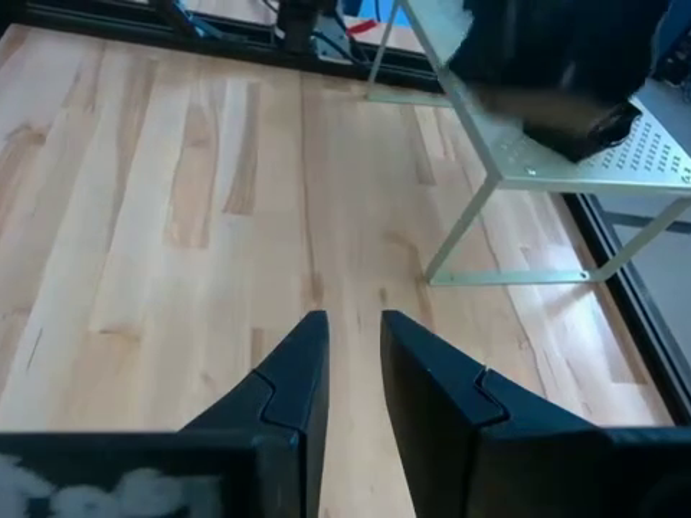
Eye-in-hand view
* **the surface at (372, 131) ↔ the surface at (274, 264) distance (cm):** 25.9
* **the surface at (462, 376) to the surface at (690, 193) dist (cm):** 47.2
* **the surface at (372, 131) vs the surface at (163, 161) depth delta (cm):** 12.4
* **greater camera distance (the surface at (274, 264), the surface at (462, 376)):** surface at (274, 264)
* **the surface at (690, 193) z-depth (cm):** 43.6
* **depth of the surface at (246, 239) (cm):** 45.9
* **Euclidean distance the surface at (478, 71) to the surface at (246, 239) (cm):** 26.1
* **the surface at (478, 71) distance from viewpoint (cm):** 40.6
